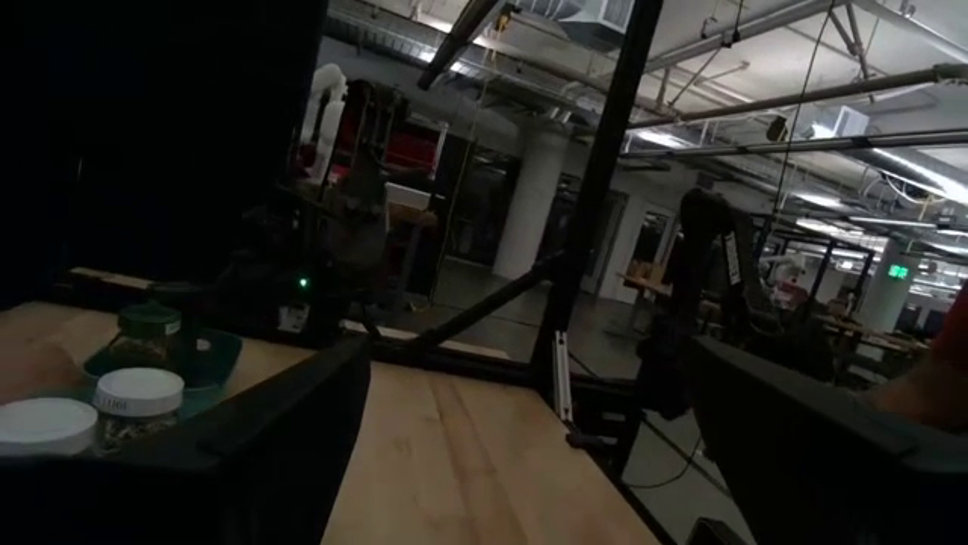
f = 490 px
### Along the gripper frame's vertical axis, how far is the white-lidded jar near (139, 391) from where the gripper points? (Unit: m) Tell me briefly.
The gripper should go 0.111 m down.

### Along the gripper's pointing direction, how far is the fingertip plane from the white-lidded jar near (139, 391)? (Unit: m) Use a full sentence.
The approach-axis offset between the TCP and the white-lidded jar near (139, 391) is 0.157 m.

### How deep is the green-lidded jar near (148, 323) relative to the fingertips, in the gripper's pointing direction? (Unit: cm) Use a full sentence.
For the fingertips to be even with the green-lidded jar near (148, 323), the arm must advance 27.8 cm.

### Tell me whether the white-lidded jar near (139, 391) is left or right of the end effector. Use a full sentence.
With the gripper as reference, the white-lidded jar near (139, 391) sits to the left.

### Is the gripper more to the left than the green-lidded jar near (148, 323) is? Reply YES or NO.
NO

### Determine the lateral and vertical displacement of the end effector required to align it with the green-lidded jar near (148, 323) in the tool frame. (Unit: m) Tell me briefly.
Shift 0.300 m left and 0.123 m down.

